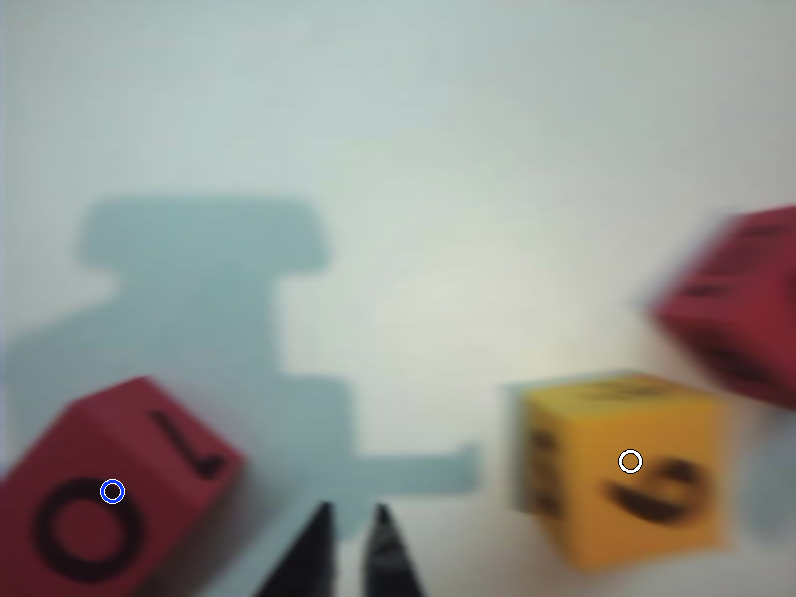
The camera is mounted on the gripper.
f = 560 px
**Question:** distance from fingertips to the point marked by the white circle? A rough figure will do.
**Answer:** 10 cm

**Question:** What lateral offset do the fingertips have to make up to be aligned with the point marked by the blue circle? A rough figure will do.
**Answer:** 8 cm left

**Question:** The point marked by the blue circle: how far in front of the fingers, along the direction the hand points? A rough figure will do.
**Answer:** 5 cm

